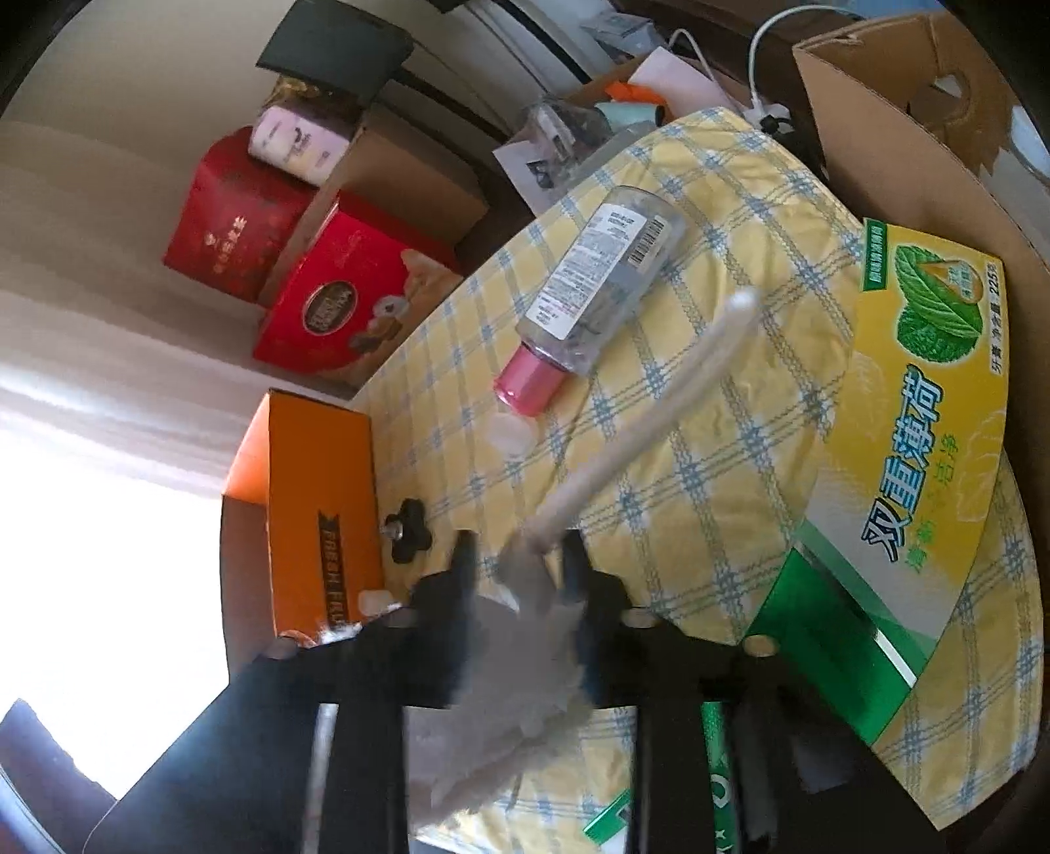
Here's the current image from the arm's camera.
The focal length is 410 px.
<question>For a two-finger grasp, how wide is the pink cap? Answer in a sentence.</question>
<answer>It's about 27 mm across.</answer>
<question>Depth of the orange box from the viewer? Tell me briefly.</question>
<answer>224 mm from the camera.</answer>
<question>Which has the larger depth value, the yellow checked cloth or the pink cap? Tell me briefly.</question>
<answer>The pink cap, by depth.</answer>
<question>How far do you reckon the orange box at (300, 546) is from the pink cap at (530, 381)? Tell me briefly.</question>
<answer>Around 175 mm, point to point.</answer>
